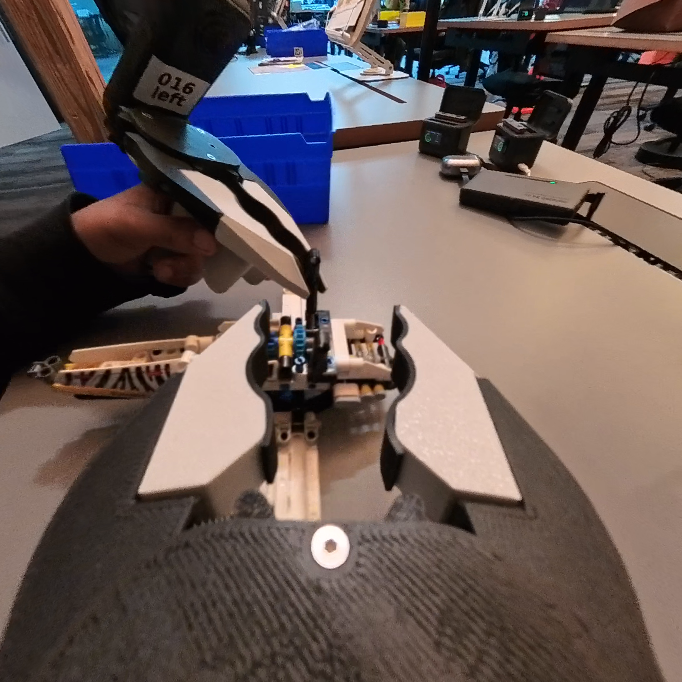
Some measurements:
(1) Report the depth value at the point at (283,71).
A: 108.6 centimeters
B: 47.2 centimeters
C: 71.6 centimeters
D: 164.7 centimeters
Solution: A
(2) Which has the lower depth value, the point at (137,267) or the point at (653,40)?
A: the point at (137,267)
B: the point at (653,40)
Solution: A
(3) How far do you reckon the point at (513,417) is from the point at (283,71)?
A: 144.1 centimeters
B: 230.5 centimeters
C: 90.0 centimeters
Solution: A
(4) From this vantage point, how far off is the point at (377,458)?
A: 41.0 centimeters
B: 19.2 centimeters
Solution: B
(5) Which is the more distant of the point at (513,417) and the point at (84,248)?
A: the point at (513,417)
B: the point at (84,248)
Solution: B
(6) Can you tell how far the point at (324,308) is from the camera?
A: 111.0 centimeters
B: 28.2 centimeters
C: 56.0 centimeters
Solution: B
